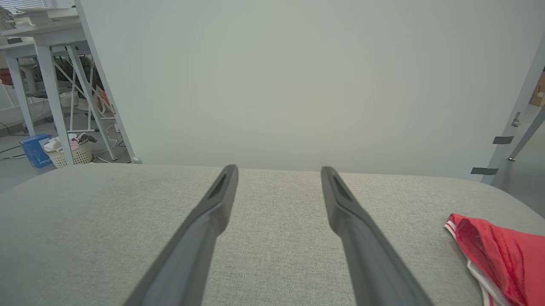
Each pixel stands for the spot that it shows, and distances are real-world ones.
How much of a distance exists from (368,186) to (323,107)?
26.9 cm

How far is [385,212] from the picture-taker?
0.317 metres

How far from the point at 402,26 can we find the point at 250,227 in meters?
0.529

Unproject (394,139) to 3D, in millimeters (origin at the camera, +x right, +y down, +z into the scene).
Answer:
(342, -37, 571)

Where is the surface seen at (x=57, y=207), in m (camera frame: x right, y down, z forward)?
(-0.387, 0.099, 0.362)

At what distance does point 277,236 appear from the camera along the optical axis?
280 mm

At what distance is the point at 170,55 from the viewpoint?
61.1 centimetres

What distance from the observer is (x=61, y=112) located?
102.0cm

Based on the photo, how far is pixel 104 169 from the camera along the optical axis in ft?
1.648

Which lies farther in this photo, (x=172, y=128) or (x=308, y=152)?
(x=172, y=128)

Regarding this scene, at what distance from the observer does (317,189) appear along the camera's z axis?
38.3 cm

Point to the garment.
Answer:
[497, 255]

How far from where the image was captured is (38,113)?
2258mm

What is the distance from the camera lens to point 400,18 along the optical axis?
447mm

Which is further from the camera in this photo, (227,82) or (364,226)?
(227,82)

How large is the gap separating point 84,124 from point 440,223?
3.062 meters

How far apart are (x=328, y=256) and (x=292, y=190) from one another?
0.479 feet

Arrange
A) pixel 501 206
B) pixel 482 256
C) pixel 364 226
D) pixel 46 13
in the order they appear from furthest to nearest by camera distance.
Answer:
pixel 46 13 > pixel 501 206 > pixel 482 256 > pixel 364 226
